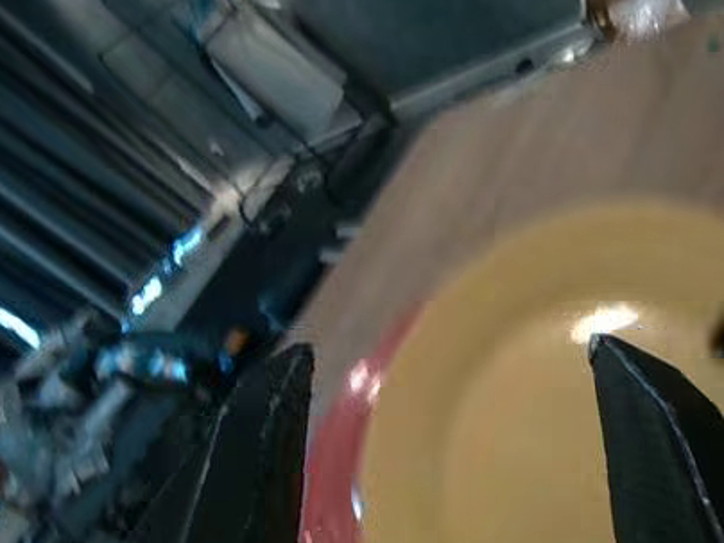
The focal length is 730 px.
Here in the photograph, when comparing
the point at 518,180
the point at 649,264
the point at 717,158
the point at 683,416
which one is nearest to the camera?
the point at 683,416

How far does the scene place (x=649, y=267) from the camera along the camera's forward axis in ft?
0.933

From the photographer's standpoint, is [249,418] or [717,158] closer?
[249,418]

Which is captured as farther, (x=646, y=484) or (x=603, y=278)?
(x=603, y=278)

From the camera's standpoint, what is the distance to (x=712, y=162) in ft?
1.251

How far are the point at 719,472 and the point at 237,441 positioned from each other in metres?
0.051

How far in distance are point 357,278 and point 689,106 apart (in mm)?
322

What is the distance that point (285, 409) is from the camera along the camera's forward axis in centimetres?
9.1

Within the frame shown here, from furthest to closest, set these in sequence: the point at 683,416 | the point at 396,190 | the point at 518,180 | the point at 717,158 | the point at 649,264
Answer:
the point at 396,190
the point at 518,180
the point at 717,158
the point at 649,264
the point at 683,416

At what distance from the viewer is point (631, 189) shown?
1.380ft

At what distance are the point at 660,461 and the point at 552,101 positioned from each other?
54.0cm

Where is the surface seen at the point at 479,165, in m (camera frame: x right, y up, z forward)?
(0.099, 0.088, 0.615)

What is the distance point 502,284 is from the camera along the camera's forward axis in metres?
0.329

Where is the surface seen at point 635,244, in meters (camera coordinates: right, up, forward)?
(0.107, 0.011, 0.286)

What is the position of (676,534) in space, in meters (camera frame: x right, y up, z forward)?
(0.033, -0.027, 0.076)

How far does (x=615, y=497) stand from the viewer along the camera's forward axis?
0.097m

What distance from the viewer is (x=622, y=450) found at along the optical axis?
9.5 cm

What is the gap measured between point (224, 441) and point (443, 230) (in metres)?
0.516

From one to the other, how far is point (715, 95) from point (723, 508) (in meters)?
0.409

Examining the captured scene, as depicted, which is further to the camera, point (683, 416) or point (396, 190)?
point (396, 190)

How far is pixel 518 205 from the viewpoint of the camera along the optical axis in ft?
1.696

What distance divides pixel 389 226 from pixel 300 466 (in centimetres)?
59.0

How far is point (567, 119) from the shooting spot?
54.5cm
